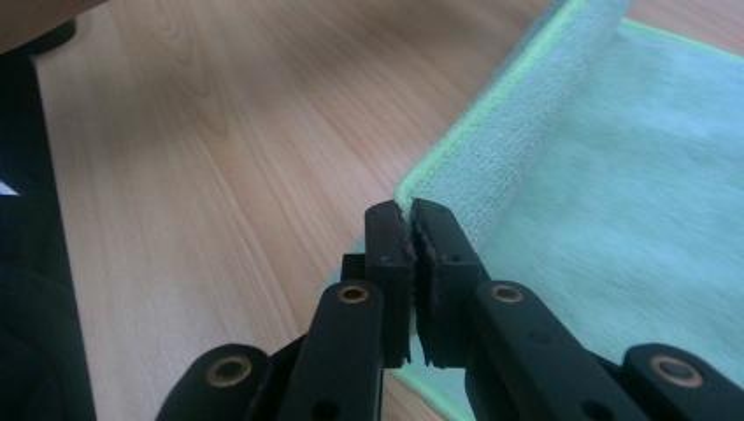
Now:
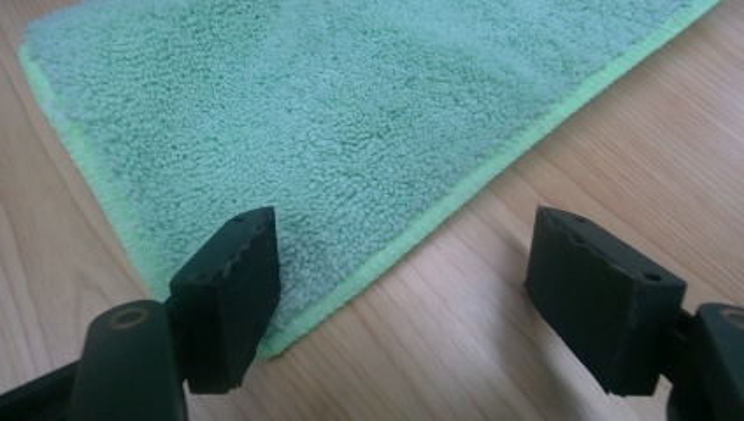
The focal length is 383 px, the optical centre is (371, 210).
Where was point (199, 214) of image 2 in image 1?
hidden
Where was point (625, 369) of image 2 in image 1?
on the gripper
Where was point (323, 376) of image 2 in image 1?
out of view
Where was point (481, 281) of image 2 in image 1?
hidden
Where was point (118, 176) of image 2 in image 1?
hidden
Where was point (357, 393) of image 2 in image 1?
out of view
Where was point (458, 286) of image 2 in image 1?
hidden
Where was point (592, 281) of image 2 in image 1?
on the gripper
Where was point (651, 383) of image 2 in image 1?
on the gripper
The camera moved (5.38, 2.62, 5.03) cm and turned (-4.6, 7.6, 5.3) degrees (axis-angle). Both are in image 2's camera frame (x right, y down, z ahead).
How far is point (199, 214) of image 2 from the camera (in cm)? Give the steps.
Match in image 1: hidden, so can't triangulate
Depth ≈ 10.0 cm
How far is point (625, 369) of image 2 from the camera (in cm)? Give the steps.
Match in image 1: it moves with the camera, so can't triangulate
Depth ≈ 6.5 cm
